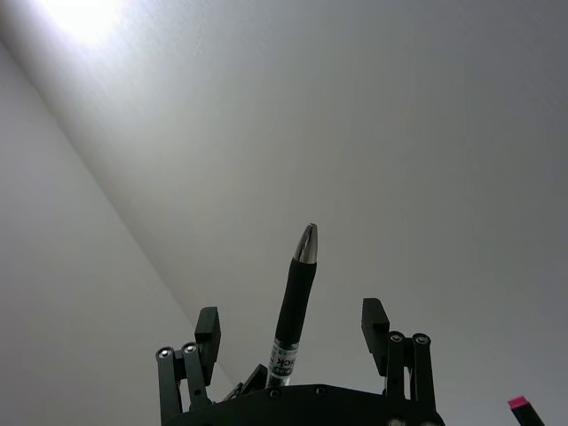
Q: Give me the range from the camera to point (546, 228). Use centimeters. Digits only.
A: 28.7
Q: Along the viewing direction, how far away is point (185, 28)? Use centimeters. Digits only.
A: 46.2
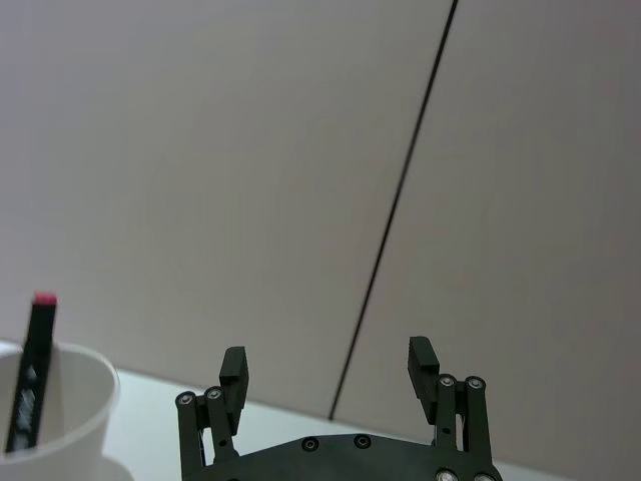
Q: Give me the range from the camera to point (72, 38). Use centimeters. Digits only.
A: 29.7
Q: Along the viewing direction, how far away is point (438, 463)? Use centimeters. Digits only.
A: 9.9
